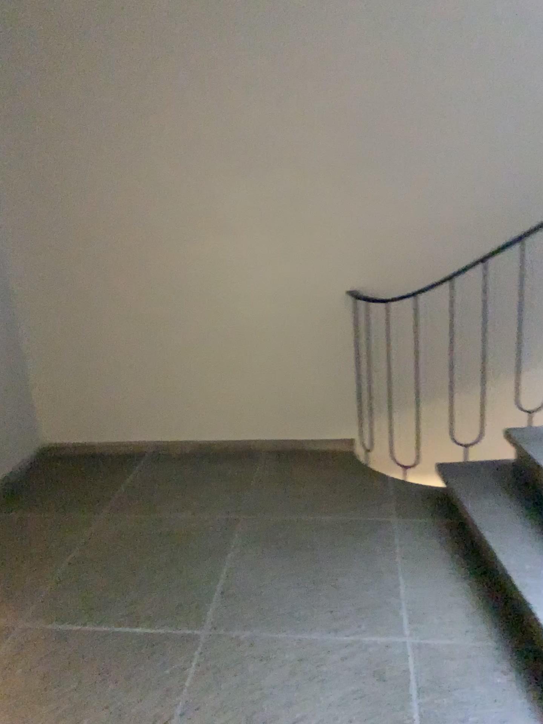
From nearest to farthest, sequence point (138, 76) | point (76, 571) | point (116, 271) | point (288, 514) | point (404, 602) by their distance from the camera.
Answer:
point (404, 602), point (76, 571), point (288, 514), point (138, 76), point (116, 271)

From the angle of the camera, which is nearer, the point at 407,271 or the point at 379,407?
the point at 407,271

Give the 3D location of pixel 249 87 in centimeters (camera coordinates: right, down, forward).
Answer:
(-10, -128, 288)

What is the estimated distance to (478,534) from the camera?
2.23 metres

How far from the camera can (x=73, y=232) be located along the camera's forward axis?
3.18m

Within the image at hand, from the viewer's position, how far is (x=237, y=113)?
115 inches

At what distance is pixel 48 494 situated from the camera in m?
3.03

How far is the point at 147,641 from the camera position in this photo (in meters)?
1.99

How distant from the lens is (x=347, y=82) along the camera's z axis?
111 inches

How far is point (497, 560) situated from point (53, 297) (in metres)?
2.55

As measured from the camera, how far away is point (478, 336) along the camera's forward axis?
2.97 m

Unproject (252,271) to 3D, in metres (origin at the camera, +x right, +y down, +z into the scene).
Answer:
(-0.10, -0.43, 3.12)

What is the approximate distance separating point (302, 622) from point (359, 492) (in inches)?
36.7

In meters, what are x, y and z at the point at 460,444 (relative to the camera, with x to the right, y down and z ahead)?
(1.01, 0.48, 3.16)

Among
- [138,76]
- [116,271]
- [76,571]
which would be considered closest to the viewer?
[76,571]

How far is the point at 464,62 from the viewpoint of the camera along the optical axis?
8.93ft

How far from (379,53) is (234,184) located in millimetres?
900

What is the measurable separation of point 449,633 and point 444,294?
165 cm

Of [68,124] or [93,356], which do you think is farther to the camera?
[93,356]

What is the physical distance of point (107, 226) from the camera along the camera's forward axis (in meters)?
3.15

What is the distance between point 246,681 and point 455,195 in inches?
89.7

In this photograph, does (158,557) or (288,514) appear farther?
(288,514)

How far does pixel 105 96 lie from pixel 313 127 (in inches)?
41.4
